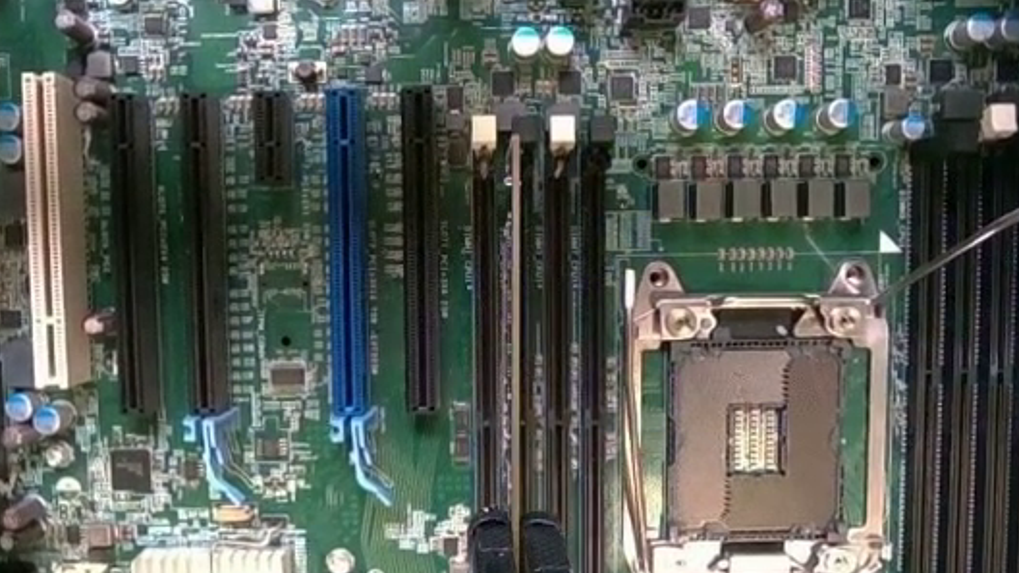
the empty processor socket camera range = 21.8 cm
the empty processor socket grasp width = 4.9 cm
